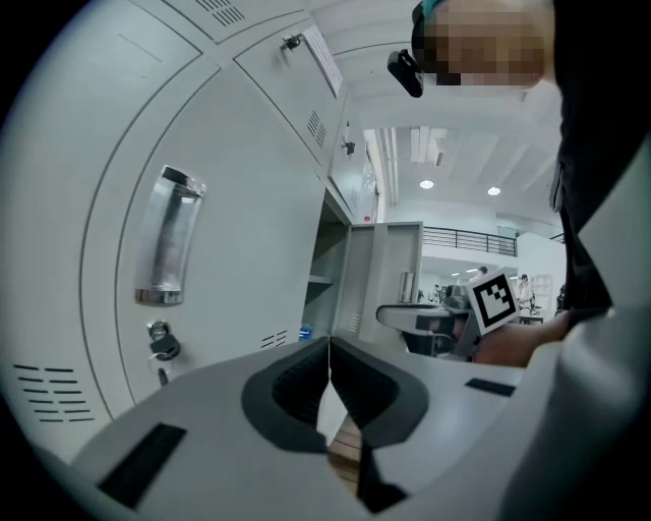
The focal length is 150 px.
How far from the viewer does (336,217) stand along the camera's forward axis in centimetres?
53.2

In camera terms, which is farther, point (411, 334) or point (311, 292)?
point (311, 292)

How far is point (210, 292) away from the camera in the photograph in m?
0.132

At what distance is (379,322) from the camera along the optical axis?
0.710 ft

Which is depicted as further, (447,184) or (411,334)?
(447,184)

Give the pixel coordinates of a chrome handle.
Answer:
[168,239]

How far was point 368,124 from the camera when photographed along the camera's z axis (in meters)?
1.197

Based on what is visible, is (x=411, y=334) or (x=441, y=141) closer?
(x=411, y=334)

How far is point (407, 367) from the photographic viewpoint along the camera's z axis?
61 mm

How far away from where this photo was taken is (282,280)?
242 millimetres

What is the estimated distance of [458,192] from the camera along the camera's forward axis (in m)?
4.099

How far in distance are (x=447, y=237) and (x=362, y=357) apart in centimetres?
607.7

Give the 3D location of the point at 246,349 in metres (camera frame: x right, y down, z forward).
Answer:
(-0.107, 0.121, 0.177)

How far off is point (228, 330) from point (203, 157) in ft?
0.611

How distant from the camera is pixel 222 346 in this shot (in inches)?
5.65

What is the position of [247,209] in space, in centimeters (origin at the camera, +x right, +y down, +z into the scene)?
(-9.3, -6.1, 16.7)

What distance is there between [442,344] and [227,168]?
1.140 feet

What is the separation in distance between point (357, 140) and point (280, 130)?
49.1cm
